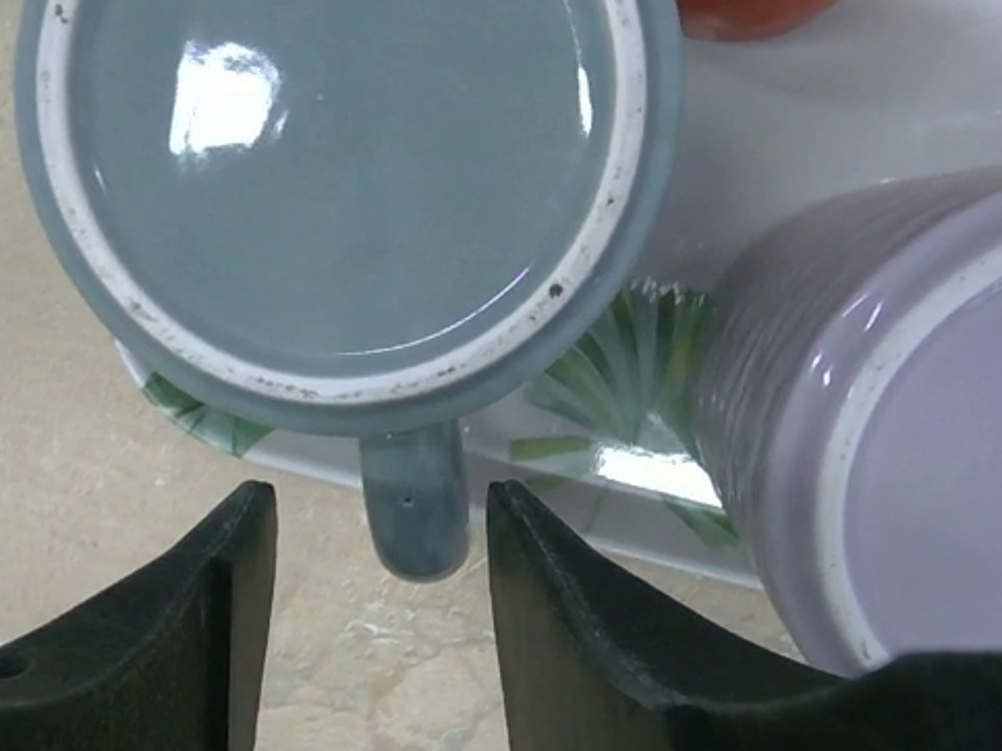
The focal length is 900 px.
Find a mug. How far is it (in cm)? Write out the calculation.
Position in the image: (345, 92)
Edges: (50, 237), (646, 237)
Size in pixels = 646 − 50 = 596 px
Actual size ≈ 9.2 cm
Depth = focal length × actual size ÷ size in pixels = 900 × 9.2 ÷ 596 = 13.9 cm
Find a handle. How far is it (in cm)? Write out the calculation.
Position in the image: (413, 463)
Edges: (368, 510), (466, 498)
Size in pixels = √((466 − 368)² + (510 − 498)²) = 99 px
Actual size ≈ 1.8 cm
Depth = focal length × actual size ÷ size in pixels = 900 × 1.8 ÷ 99 = 16.4 cm
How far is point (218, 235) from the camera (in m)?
0.139
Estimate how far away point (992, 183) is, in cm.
13.2
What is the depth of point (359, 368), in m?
0.140
